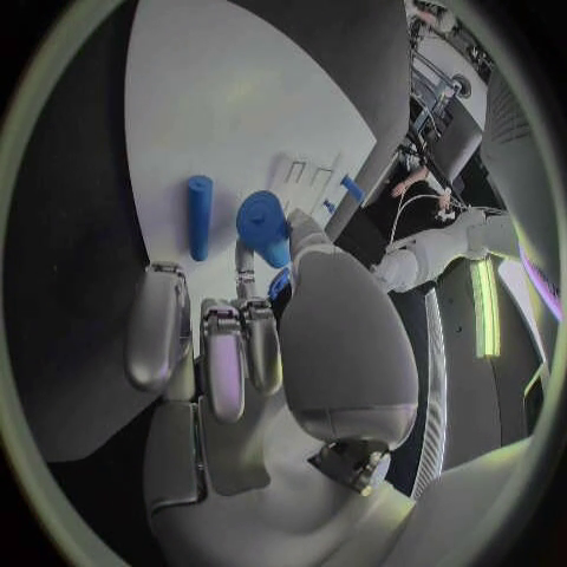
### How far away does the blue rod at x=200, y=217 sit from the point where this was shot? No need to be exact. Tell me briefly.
The distance from the camera to the blue rod at x=200, y=217 is 8cm.

